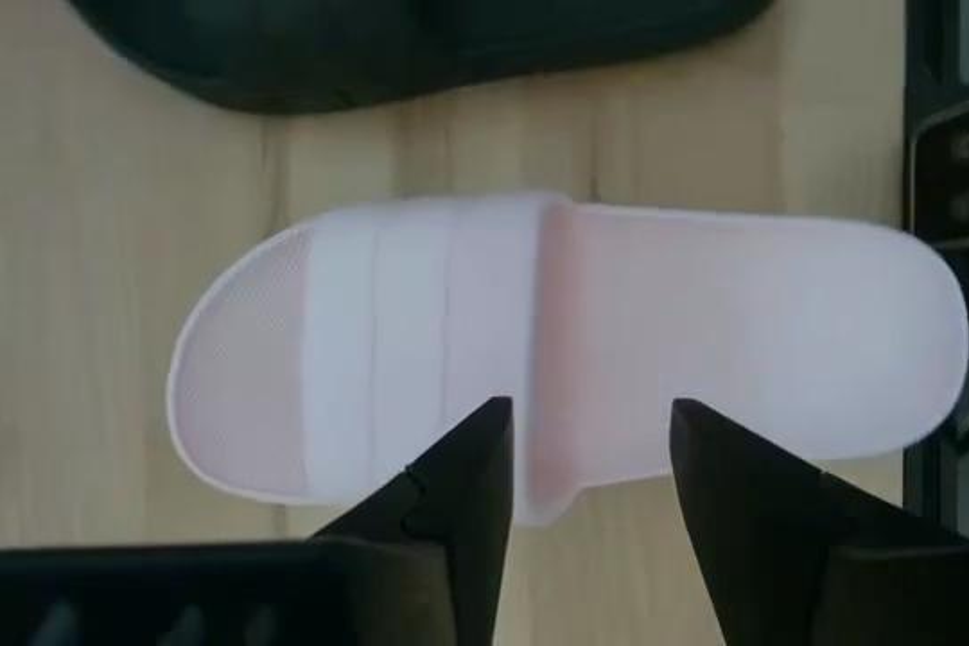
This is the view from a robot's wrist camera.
how far left or right do the fingers have to go to be in line with the pink slide located at (713,295)
Answer:
Right 0.043 m
Give the lateral move that would center the gripper on the black slide located at (275,56).
Answer:
Left 0.090 m
Looking at the wrist camera feed, what's the up/down separation between the pink slide located at (713,295) and the gripper's pointing line?
Answer:
Up 0.001 m
how far ahead along the gripper direction is the pink slide located at (713,295)
Answer:
0.085 m
depth of the black slide located at (275,56)
Answer:
0.169 m
